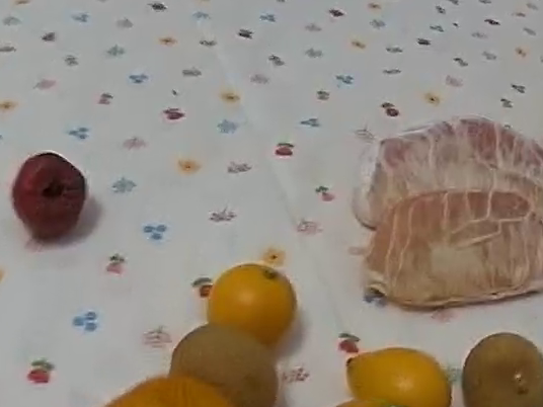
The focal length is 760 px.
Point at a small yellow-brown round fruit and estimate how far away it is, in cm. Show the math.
Location: (232, 361)
Endpoints: (184, 336), (276, 398)
Apparent size = √((276 − 184)² + (398 − 336)²) = 111 px
True size ≈ 2.8 cm
Depth = focal length × true size / apparent size = 760 × 2.8 / 111 = 19.2 cm
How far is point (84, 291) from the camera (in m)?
0.212
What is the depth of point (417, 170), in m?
0.265
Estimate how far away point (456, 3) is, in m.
0.404
